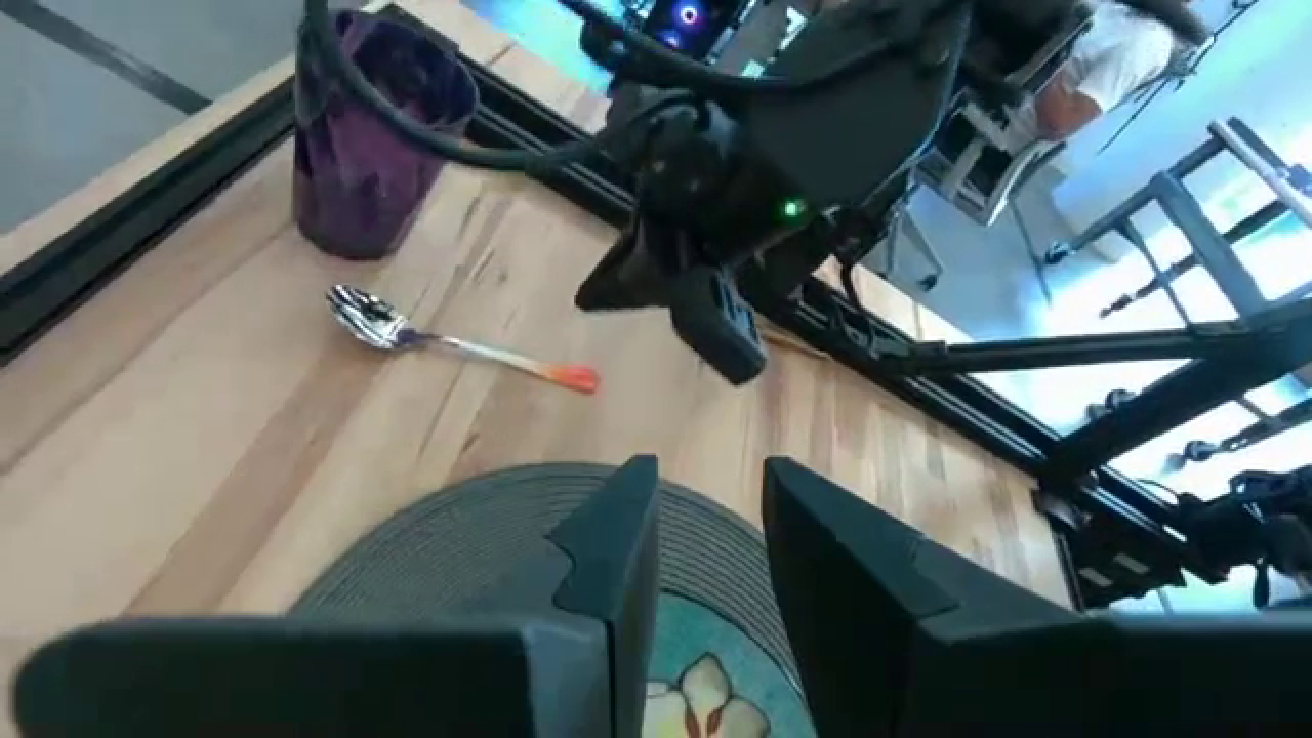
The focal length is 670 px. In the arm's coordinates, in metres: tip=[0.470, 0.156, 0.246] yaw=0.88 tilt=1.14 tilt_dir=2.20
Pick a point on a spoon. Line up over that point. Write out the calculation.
Spoon: pixel (456, 347)
Spot straight below the gripper: below the image
Gap right in the image ~ -0.028 m
Gap up in the image ~ 0.224 m
Image right, in the arm's axes = (cos(yaw), sin(yaw)) = (cos(0.88), sin(0.88)) = (0.637, 0.771)
Image up, in the arm's axes = (-sin(yaw), cos(yaw)) = (-0.771, 0.637)
Move = gap right * image right + gap up * image up = -0.028 * (0.637, 0.771) + 0.224 * (-0.771, 0.637) = (-0.191, 0.121) m
Target = tip + move = (0.470, 0.156) + (-0.191, 0.121) = (0.279, 0.277) m
Distance to move = sqrt((-0.191)**2 + 0.121**2) = 0.226 m
Lined up before the move (within 0.02 m)? 0.226 >= 0.02, so no
